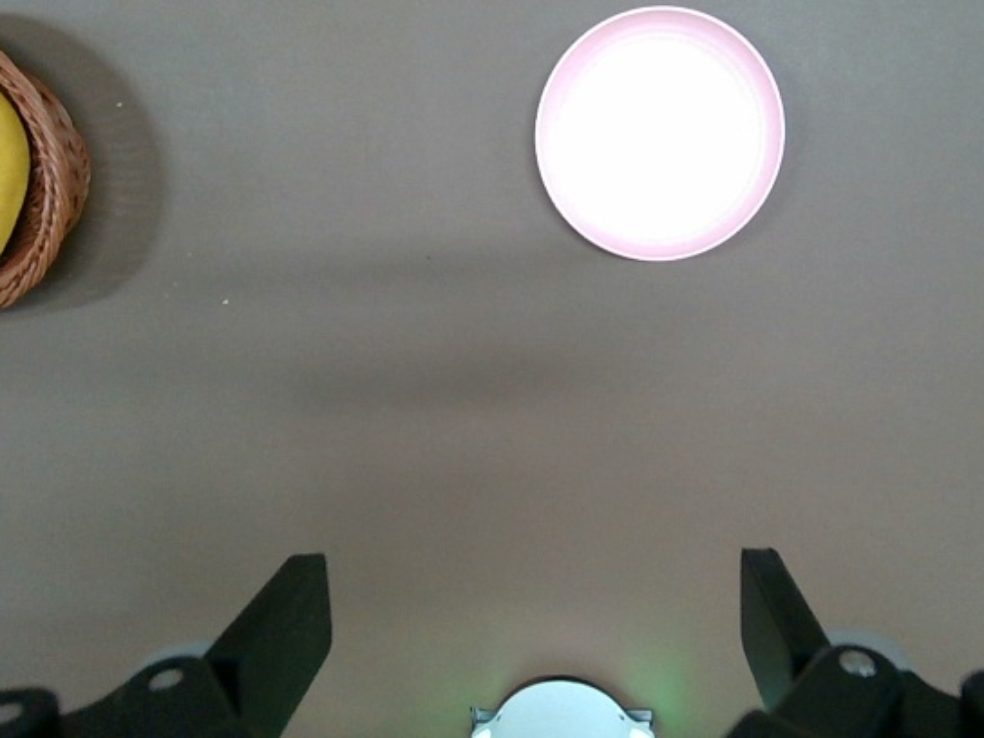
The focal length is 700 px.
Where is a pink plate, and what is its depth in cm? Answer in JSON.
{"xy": [659, 114], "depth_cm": 56.1}
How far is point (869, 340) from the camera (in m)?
0.606
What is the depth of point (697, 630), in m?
0.681
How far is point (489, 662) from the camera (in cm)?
70.0
